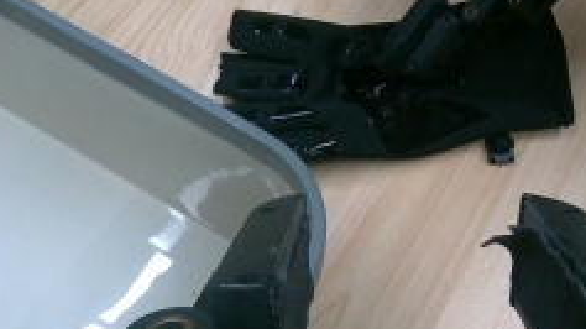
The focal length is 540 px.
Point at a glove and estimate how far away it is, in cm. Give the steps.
Position in the image: (305, 80)
Edges: (216, 84), (569, 90)
Size in pixels = sqrt((569 - 216)^2 + (90 - 84)^2) = 353 px
Physical size: about 18.6 cm
Distance from the camera = focal length * physical size / size in pixels = 540 * 18.6 / 353 = 28.5 cm
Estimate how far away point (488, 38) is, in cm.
26.4
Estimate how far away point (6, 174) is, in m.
0.244
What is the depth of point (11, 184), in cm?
24.3
